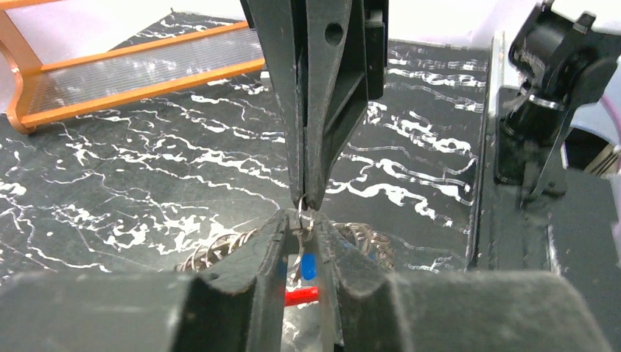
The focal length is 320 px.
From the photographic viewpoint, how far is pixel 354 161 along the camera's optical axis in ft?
1.286

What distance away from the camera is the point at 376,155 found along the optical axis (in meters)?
0.397

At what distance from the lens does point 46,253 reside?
319 millimetres

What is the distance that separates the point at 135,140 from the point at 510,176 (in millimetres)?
476

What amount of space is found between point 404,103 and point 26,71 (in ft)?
1.961

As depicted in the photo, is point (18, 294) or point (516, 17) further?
point (516, 17)

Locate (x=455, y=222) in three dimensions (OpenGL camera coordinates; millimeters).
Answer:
(149, -48, -327)

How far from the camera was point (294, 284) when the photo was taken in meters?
0.281

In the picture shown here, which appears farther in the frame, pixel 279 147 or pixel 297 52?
pixel 279 147

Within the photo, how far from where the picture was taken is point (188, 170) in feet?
1.294

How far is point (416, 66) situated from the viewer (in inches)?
21.23

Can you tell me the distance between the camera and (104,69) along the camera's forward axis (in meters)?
0.548

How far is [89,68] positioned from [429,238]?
613 millimetres

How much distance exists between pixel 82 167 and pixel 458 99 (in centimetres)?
52.9

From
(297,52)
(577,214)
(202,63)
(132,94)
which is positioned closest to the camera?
(297,52)

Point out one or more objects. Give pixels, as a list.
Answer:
- blue tag (309, 266)

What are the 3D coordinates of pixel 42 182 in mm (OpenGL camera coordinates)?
(-337, -8, -390)

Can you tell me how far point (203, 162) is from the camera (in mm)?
402
